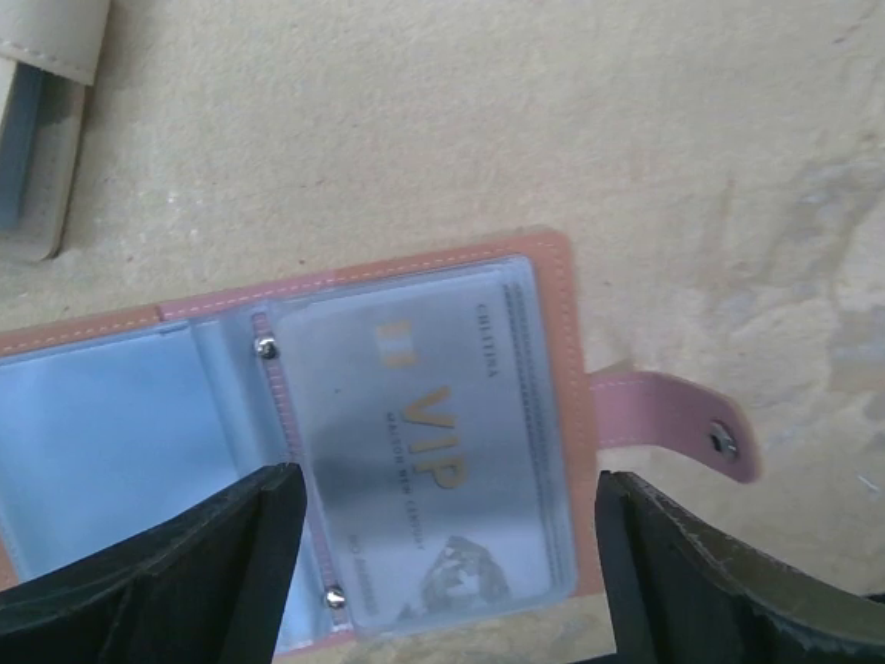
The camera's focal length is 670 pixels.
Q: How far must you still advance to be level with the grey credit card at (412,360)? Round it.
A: 3 centimetres.
